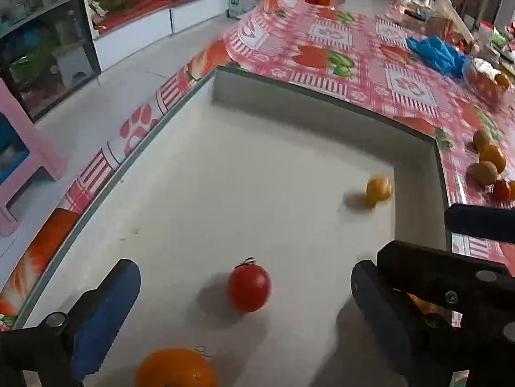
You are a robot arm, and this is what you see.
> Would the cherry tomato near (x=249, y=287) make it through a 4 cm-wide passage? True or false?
true
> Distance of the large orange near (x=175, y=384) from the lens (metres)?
0.090 m
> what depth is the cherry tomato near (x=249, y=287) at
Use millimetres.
131 mm
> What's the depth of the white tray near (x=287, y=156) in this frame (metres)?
0.219 m
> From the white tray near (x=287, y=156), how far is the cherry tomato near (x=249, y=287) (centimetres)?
11.9 cm
